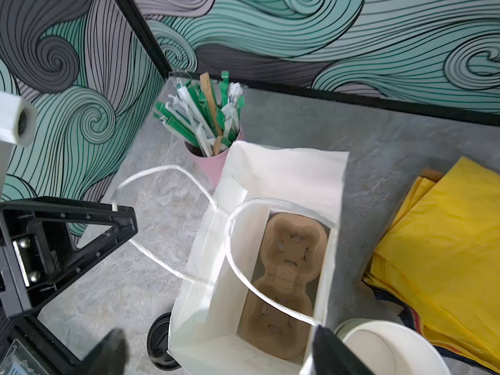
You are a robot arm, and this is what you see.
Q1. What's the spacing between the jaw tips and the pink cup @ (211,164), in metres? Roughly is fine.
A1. 0.35 m

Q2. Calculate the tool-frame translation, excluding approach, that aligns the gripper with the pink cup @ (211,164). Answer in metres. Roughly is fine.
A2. 0.01 m to the left, then 0.05 m down

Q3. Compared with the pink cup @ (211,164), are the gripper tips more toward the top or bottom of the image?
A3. bottom

